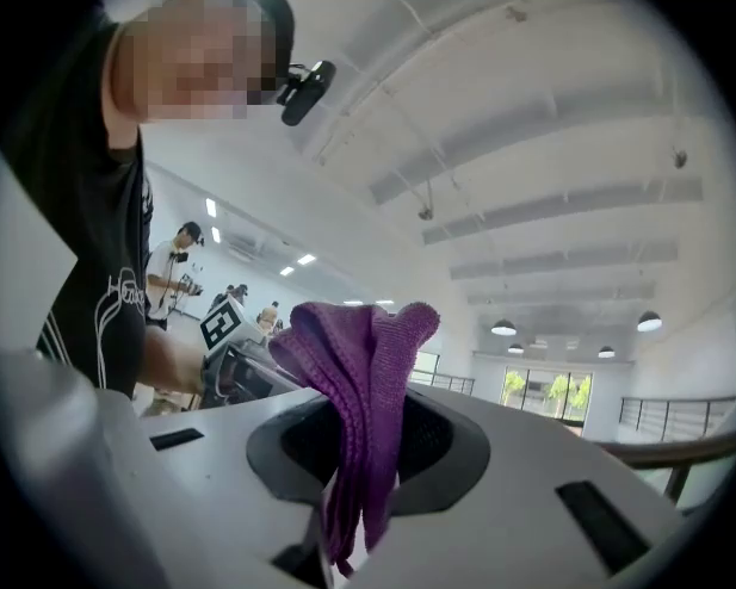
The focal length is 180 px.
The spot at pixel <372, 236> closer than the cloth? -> No
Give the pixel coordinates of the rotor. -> I'd need a view that shows the rotor, and this one doesn't.
